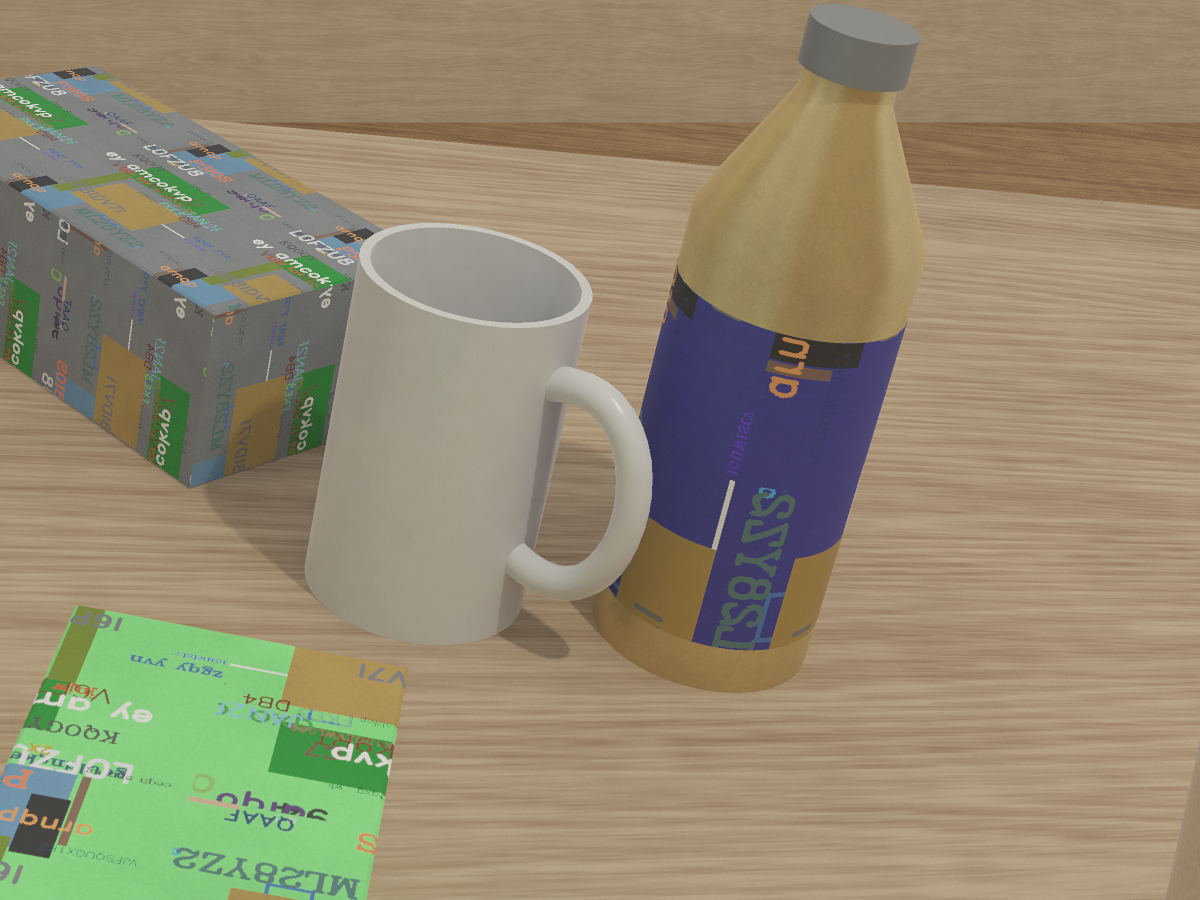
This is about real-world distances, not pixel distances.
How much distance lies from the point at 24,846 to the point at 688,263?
10.36 inches

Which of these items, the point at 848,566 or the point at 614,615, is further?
the point at 848,566

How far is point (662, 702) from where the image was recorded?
0.647 m

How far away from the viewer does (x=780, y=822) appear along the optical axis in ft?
1.996

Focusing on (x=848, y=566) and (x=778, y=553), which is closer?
(x=778, y=553)

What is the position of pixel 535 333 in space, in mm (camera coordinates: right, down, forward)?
(-17, -31, 607)

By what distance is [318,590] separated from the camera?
65.5cm

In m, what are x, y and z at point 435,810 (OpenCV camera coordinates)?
(-0.042, 0.092, 0.581)

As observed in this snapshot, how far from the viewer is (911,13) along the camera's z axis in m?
3.736

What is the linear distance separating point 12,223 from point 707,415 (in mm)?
245

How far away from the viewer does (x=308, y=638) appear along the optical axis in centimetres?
63.8

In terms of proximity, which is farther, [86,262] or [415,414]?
[86,262]

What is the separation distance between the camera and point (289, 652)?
50.4 cm

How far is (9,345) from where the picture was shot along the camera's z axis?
73.7cm

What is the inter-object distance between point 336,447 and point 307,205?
0.459 feet

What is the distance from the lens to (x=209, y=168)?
29.92 inches

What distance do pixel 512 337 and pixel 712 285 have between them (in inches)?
2.19
